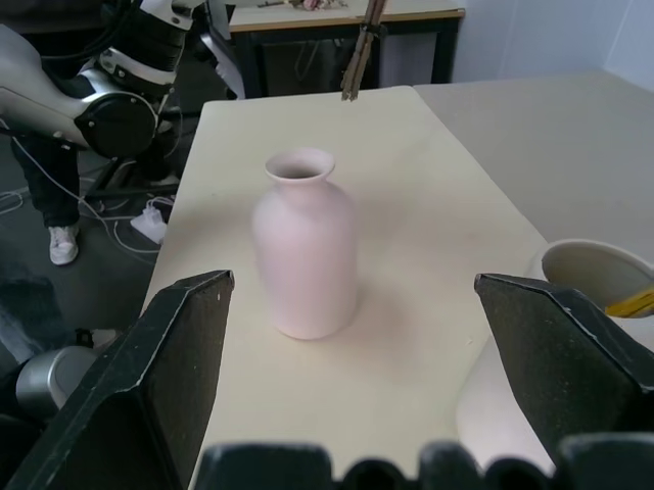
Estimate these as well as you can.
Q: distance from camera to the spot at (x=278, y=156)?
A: That's 27cm.
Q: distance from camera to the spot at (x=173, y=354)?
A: That's 7cm.
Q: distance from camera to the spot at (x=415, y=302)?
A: That's 34cm.
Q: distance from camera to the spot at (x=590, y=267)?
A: That's 19cm.
